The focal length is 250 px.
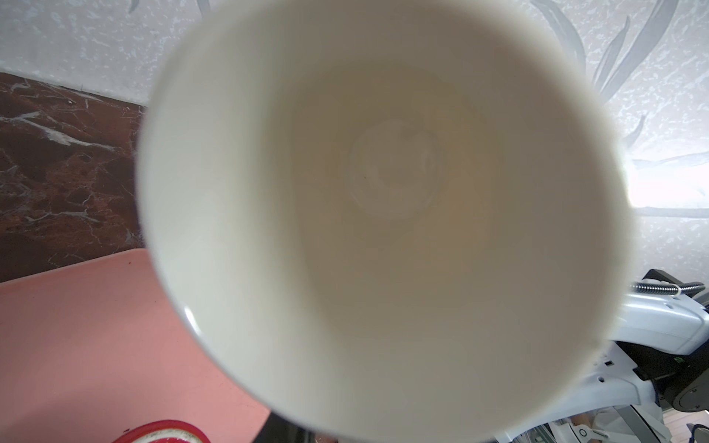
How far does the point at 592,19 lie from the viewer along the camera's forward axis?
0.512 m

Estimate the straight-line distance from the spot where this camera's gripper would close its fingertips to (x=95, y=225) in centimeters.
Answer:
35.4

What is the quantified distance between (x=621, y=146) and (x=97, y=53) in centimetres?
98.9

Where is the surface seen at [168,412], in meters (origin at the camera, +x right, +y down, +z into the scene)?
(-0.172, 0.167, 0.230)

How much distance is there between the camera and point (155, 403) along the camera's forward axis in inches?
8.97

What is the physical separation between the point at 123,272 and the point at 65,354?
0.276 feet

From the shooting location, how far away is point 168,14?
423mm

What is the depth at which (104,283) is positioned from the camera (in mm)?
255

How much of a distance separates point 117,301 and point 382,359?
1.034 feet

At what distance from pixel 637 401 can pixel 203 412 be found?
20.21 inches

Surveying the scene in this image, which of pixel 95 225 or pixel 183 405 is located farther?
pixel 95 225

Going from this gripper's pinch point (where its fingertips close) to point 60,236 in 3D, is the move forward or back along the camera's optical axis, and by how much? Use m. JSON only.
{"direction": "forward", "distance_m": 0.161}

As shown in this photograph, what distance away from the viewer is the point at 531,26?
54.5 cm

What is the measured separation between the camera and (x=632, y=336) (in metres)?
0.272

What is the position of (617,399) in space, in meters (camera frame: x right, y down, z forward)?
(0.338, 0.214, 0.317)

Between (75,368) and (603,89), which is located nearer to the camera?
(75,368)

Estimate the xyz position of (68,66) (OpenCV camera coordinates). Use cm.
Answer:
(-43.7, -22.1, 38.1)

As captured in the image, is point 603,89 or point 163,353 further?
point 603,89

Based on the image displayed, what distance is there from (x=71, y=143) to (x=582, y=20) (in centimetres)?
91.5

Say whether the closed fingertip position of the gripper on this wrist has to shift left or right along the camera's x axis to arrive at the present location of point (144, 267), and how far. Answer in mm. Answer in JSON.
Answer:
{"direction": "left", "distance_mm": 244}

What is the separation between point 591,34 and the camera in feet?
1.691

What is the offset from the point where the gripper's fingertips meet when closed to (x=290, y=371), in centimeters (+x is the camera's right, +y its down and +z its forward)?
(-1.5, -1.6, -3.3)

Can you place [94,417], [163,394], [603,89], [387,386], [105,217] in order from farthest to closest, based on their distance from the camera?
[603,89], [105,217], [163,394], [94,417], [387,386]

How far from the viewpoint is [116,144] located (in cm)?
37.2

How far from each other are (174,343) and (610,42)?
2.917 feet

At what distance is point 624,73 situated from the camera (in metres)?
0.509

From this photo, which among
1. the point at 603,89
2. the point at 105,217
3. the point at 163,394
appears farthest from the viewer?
the point at 603,89
